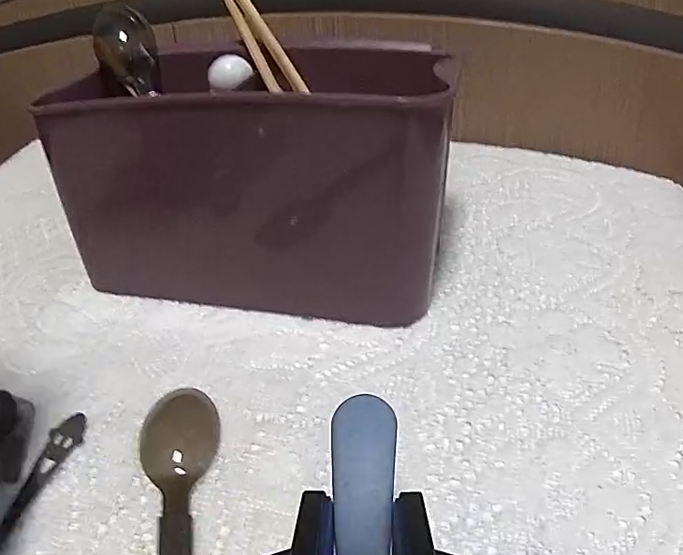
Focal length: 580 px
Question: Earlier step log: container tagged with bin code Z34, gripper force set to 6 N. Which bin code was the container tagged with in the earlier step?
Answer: Bin code Z34

Question: Which of these is closer to the viewer: the spot near [363, 455] or the purple utensil holder near [254, 202]? Tell me briefly.
Answer: That would be the spot near [363, 455].

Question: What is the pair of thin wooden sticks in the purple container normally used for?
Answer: Picking up food

Question: If I drew a straight line from the spot near [363, 455] to the purple utensil holder near [254, 202], how long would it be, in centimetres? Tell me briefly.
Answer: Around 12.9 centimetres.

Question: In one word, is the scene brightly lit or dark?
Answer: Bright

Question: Tell me how far into the scene the point at [160, 268] sits, measured from the camera. I need it in centimetres. Tell me briefly.
Answer: It's roughly 26.3 centimetres from the lens.

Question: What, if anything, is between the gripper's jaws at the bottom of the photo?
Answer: A flat blue-grey object with a rounded end is between the jaws.

